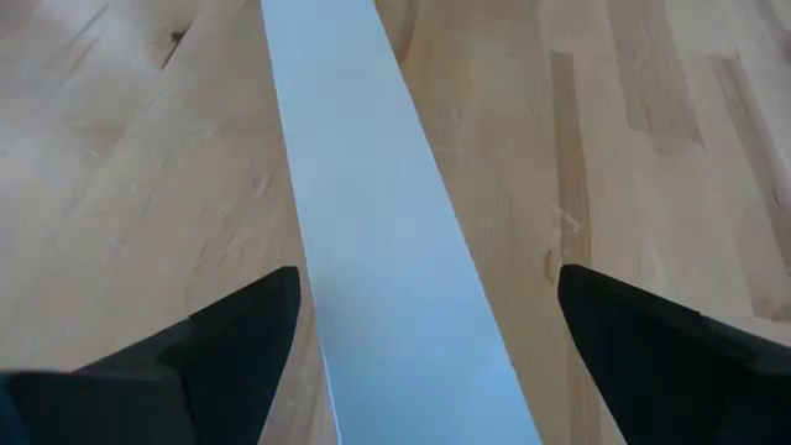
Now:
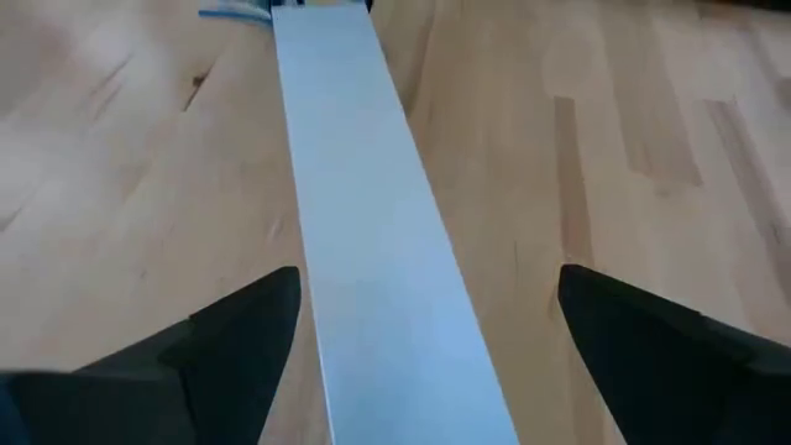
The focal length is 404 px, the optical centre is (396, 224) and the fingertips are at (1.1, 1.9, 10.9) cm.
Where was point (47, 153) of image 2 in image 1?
[14, 114]
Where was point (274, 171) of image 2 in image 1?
[262, 128]
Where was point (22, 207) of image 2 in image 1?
out of view
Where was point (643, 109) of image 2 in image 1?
[643, 65]
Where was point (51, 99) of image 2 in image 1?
[16, 56]
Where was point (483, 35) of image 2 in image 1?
out of view
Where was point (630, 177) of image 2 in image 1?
[630, 136]
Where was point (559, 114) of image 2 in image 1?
[556, 70]
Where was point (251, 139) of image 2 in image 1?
[236, 96]
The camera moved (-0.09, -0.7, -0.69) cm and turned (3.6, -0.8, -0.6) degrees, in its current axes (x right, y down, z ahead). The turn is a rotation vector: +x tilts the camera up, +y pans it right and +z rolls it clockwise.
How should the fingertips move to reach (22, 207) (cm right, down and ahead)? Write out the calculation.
Same point in image 1: out of view, so can't triangulate
Depth ≈ 19.3 cm
Right of the camera ≈ -18.1 cm
Down from the camera ≈ -0.8 cm
Offset = (right, down, depth) − fingertips = (-18.1, -0.8, 19.3) − (1.1, 1.9, 10.9) = (-19.2, -2.7, 8.4) cm
Between the fingers? no
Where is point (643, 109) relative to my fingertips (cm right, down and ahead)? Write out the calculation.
Same point in image 1: (643, 65)
Lens distortion: small
With the camera's turn undone = (643, 65) rotated by (-3.6, 0.8, 0.6) degrees = (647, 95)
Parallax in y = 95 − 109 = -14 px
Pixels from centre = 95 − 224 = -129 px
Depth = (focal length × move down − pixels from centre × move ahead) / parallax = (404 × (-0.7) − (-129) × (-0.69)) / (-14) = (-282.8 − 89.01) / (-14) = -371.81 / (-14) = 26.6 cm
Right of the camera = (x − centre x) × depth / focal length = (643 − 396) × 26.6 / 404 = 16.3 cm
Down from the camera = (y − centre y) × depth / focal length = (109 − 224) × 26.6 / 404 = -7.6 cm
Offset = (right, down, depth) − fingertips = (16.3, -7.6, 26.6) − (1.1, 1.9, 10.9) = (15.2, -9.5, 15.7) cm
Between the fingers? no
